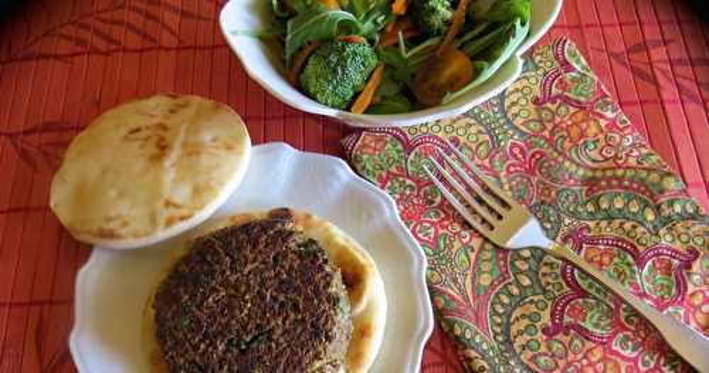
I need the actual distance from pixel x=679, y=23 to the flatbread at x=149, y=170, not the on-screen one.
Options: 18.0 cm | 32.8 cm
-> 32.8 cm
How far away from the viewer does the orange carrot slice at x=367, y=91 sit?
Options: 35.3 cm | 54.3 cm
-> 54.3 cm
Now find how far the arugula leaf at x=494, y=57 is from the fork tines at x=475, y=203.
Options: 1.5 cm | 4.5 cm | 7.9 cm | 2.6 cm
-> 7.9 cm
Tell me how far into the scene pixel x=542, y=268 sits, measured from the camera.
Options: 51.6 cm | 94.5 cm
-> 51.6 cm
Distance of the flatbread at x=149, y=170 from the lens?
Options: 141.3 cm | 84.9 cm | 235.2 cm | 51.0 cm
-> 51.0 cm
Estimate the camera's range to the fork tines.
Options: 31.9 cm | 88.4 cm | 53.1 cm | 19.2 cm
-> 53.1 cm
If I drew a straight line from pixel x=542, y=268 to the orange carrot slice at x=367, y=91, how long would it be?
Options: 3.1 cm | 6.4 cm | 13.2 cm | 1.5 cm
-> 13.2 cm
